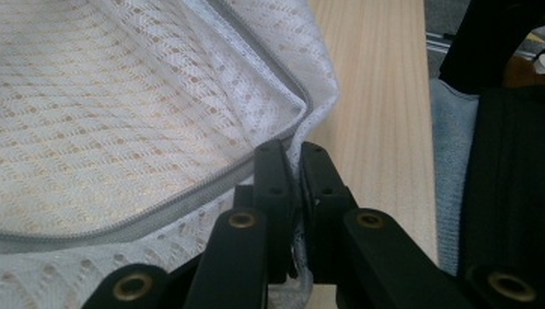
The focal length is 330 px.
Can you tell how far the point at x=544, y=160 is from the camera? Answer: 18.0 centimetres
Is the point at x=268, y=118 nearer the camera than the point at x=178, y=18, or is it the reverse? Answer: the point at x=268, y=118
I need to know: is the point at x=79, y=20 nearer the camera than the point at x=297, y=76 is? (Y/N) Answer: N
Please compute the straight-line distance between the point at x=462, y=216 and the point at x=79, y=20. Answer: 21.1 centimetres
